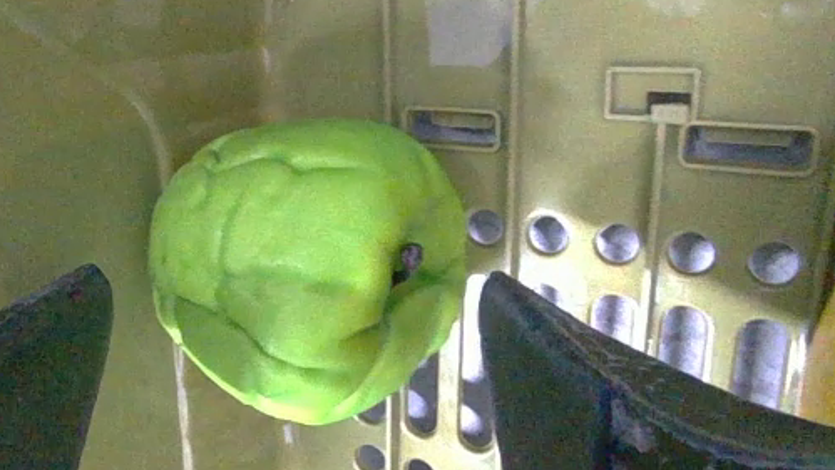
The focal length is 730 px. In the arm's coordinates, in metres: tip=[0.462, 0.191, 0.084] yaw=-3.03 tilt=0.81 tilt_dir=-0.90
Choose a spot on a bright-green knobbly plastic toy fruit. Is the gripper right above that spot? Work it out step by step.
Bright-green knobbly plastic toy fruit: pixel (307, 218)
Going straight down, the gripper lands at: (293, 278)
Gap right in the image ≈ 0.009 m
Gap up in the image ≈ 0.016 m
Image right, in the arm's axes = (cos(yaw), sin(yaw)) = (cos(-3.03), sin(-3.03)) = (-0.994, -0.111)
Image up, in the arm's axes = (-sin(yaw), cos(yaw)) = (0.111, -0.994)
Move = gap right * image right + gap up * image up = 0.009 * (-0.994, -0.111) + 0.016 * (0.111, -0.994) = (-0.007, -0.017) m
Goal = tip + move = (0.462, 0.191) + (-0.007, -0.017) = (0.455, 0.174) m
Length of the move = sqrt((-0.007)^2 + (-0.017)^2) = 0.018 m
Lined up (within 0.02 m)? 0.018 < 0.02, so yes
